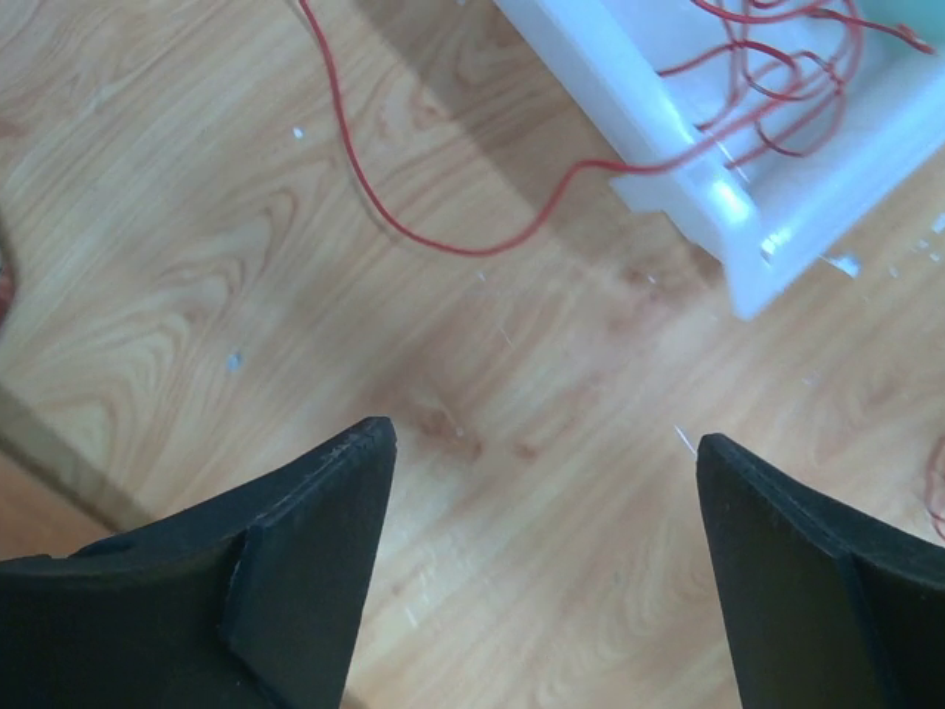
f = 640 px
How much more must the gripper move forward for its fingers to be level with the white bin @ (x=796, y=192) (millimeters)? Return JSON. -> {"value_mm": 87}
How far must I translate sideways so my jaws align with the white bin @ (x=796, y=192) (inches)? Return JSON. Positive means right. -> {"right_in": 3.0}
